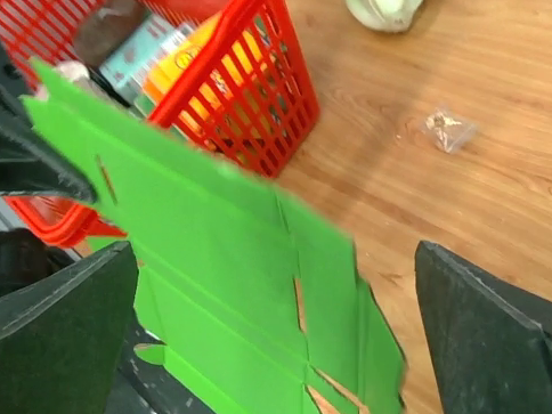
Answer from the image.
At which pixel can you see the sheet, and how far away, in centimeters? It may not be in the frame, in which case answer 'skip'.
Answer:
(229, 253), 20 cm
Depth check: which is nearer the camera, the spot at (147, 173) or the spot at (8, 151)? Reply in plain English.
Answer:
The spot at (147, 173) sits closer.
